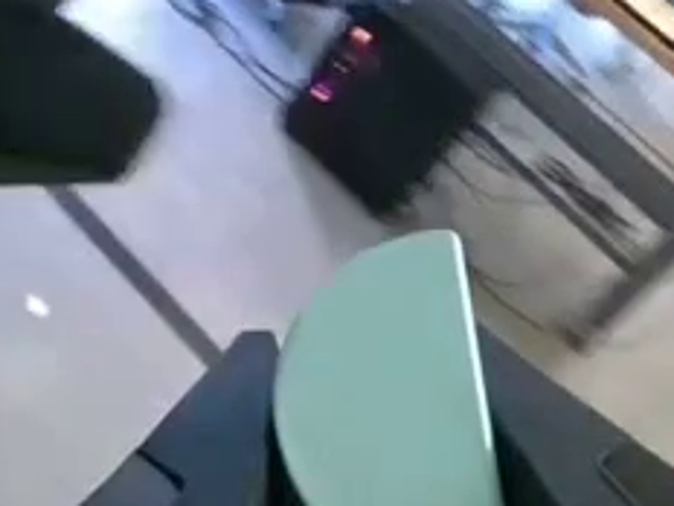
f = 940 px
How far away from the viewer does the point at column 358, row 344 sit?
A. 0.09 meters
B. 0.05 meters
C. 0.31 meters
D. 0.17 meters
A

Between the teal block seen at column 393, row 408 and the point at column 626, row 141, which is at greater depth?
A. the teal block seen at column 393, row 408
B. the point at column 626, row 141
B

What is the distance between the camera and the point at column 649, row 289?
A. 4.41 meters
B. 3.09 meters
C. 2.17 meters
B

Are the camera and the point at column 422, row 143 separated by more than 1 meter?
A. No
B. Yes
B

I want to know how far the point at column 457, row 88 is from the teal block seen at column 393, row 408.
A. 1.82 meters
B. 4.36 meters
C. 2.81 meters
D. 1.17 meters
C

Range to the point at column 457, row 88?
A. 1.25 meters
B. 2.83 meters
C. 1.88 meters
B

